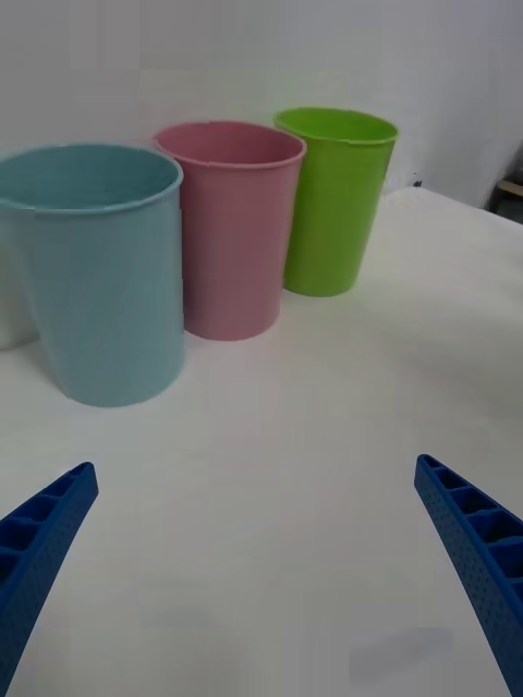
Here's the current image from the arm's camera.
1. which one closer to camera, pixel (215, 514) or the pink bin near (231, 234)?
Pixel (215, 514)
2. What's the distance from my viewpoint to pixel (444, 620)?
About 12.4 inches
3. Is pixel (265, 87) more remote from the camera than pixel (459, 52)? Write 1 for yes and 0 for no.
0
4. Which one is farther, camera-wise: pixel (61, 652) or pixel (467, 86)?
Pixel (467, 86)
5. What's the camera's distance to pixel (205, 93)?
About 20.1 inches
